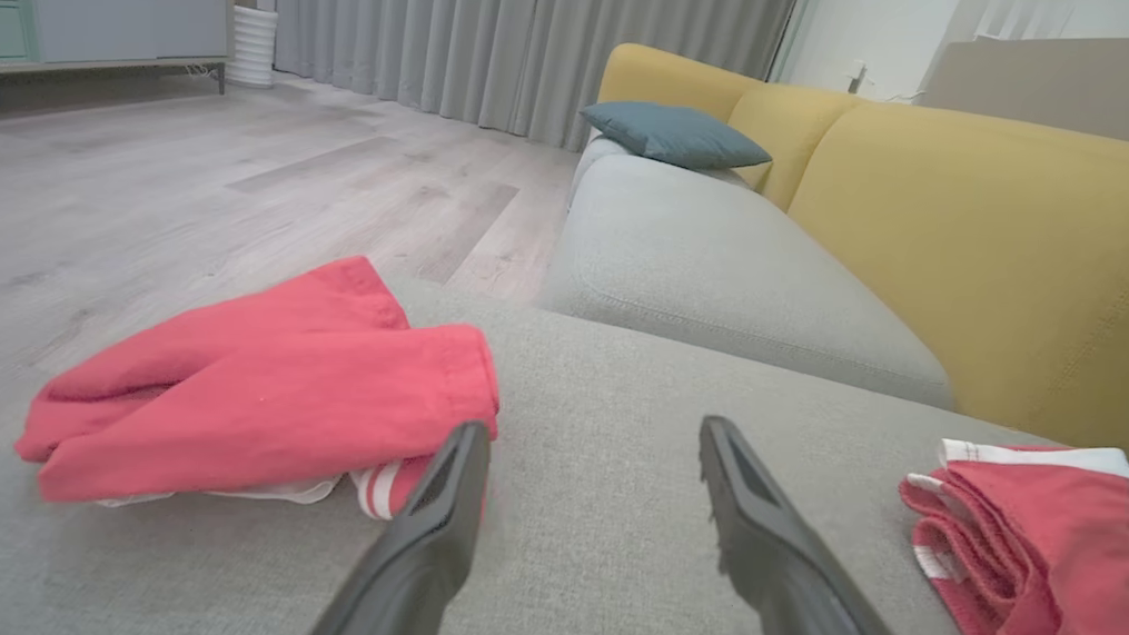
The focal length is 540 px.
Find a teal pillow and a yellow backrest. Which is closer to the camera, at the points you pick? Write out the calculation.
Teal pillow: pixel (662, 132), depth ≈ 159.1 cm
Yellow backrest: pixel (1082, 260), depth ≈ 62.2 cm
Compare the depths: 62.2 < 159.1
Answer: yellow backrest
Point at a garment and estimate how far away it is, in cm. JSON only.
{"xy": [1052, 594], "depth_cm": 22.6}
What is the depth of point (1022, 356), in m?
0.676
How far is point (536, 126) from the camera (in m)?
3.466
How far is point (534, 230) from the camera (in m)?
1.881
